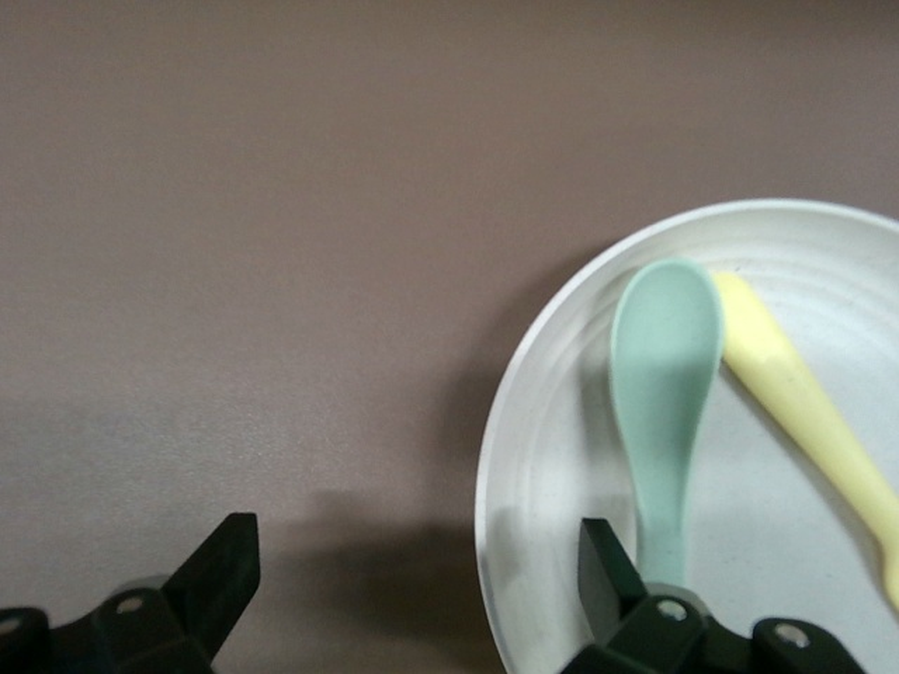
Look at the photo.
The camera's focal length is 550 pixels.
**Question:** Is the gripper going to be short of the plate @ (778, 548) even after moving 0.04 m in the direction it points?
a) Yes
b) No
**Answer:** b

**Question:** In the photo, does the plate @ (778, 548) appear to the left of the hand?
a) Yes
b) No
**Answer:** b

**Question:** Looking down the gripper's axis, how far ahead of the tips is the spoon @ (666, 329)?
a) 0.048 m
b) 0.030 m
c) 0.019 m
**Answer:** c

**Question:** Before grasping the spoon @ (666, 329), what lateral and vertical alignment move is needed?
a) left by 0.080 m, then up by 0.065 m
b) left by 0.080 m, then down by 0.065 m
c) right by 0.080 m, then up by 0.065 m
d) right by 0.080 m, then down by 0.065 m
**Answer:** c

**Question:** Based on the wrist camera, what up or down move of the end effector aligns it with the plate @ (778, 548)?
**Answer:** Down by 0.009 m

